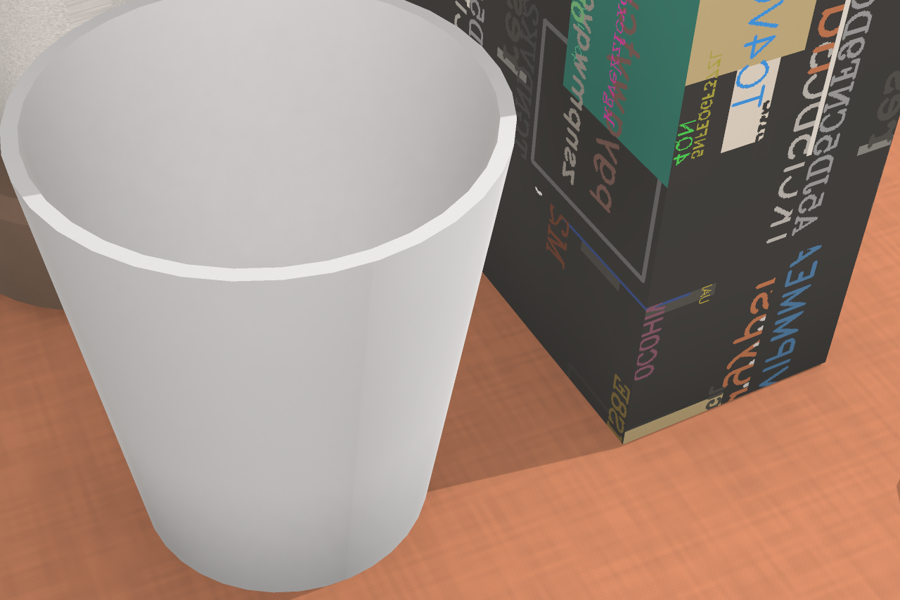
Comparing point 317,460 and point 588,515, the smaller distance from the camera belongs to point 317,460.
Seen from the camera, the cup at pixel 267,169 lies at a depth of 31.4 cm.
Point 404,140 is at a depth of 30.0 cm.
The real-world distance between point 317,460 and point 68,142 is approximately 7.8 cm.
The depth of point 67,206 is 27.7 cm.
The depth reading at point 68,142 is 27.6 cm.
